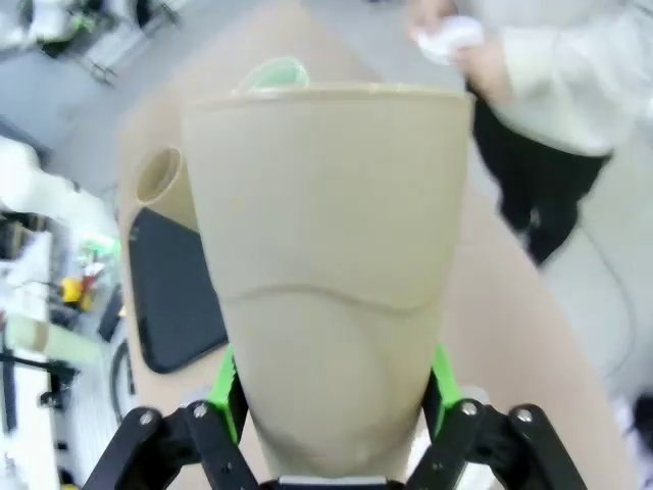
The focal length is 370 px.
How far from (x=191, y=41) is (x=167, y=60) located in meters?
0.290

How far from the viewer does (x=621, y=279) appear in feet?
3.358

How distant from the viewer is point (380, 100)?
0.061m

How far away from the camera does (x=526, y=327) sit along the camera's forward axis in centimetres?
35.2

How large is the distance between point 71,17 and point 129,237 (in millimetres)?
3711

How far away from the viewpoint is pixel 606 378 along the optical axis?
93.5 centimetres

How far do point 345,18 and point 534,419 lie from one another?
2.637 metres

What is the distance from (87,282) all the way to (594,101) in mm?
1170

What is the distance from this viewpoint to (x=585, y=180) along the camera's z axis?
570mm

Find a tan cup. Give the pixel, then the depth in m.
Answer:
(327,226), 0.071 m

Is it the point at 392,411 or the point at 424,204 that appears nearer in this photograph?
the point at 424,204

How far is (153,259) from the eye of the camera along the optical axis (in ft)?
2.013

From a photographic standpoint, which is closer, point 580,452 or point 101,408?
point 580,452

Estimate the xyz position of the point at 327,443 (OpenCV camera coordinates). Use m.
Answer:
(-0.001, 0.060, 0.108)

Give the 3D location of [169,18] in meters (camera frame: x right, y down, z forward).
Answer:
(-1.680, -2.483, 3.085)

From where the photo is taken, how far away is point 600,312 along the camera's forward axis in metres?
1.020

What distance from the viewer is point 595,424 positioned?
0.282m

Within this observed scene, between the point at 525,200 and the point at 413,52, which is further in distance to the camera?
the point at 413,52
